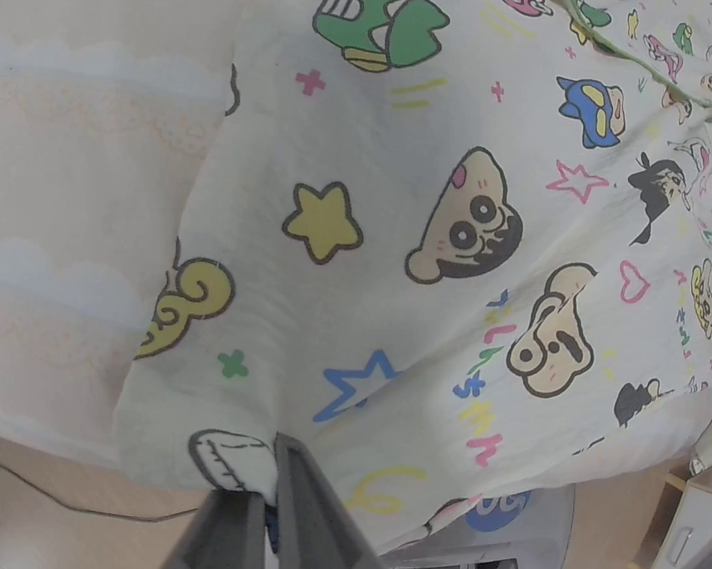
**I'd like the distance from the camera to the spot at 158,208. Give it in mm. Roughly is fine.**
about 85 mm

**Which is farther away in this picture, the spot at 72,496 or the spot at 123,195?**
the spot at 72,496

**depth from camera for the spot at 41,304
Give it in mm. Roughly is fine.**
about 73 mm

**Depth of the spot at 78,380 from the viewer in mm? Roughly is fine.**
about 79 mm

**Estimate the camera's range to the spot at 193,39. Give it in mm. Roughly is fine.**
about 91 mm

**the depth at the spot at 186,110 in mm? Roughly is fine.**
about 89 mm

